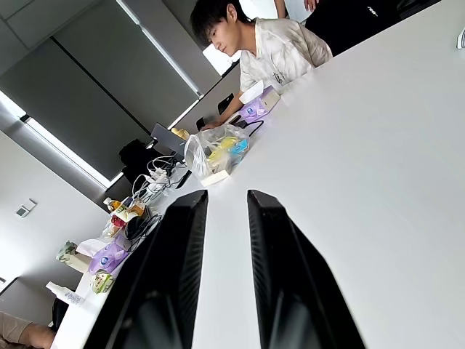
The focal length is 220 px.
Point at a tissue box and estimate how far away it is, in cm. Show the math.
Position in the image: (260, 105)
Opposite edges: (254, 98), (266, 113)
Span in the image = sqrt((266 - 254)^2 + (113 - 98)^2) = 19 px
Physical span ≈ 6.5 cm
Distance from the camera = focal length * physical span / span in the image = 220 * 6.5 / 19 = 75.3 cm
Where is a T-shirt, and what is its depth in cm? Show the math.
Position in the image: (289, 50)
Opposite edges: (241, 55), (331, 55)
Span in the image = 331 - 241 = 90 px
Physical span ≈ 37.9 cm
Distance from the camera = focal length * physical span / span in the image = 220 * 37.9 / 90 = 92.6 cm
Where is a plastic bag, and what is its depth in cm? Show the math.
Position in the image: (215, 149)
Opposite edges: (185, 161), (248, 141)
Span in the image = sqrt((248 - 185)^2 + (161 - 141)^2) = 66 px
Physical span ≈ 18.6 cm
Distance from the camera = focal length * physical span / span in the image = 220 * 18.6 / 66 = 62.0 cm
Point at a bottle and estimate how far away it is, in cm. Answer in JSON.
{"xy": [113, 203], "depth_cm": 91.8}
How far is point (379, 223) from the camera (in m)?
0.21
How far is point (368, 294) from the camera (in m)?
0.17
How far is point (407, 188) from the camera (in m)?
0.22
